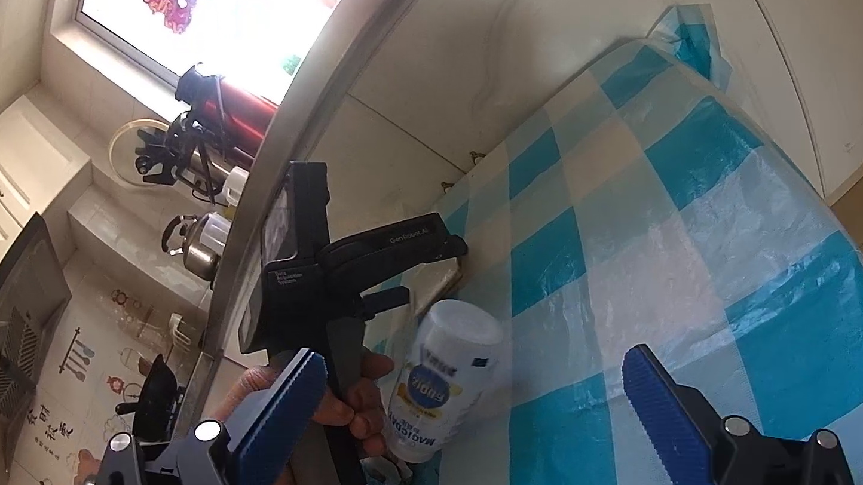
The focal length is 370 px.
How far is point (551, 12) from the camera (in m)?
0.290
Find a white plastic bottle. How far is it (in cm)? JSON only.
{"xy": [446, 371], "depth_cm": 15.8}
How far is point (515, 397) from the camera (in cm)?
17.6
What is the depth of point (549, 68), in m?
0.332
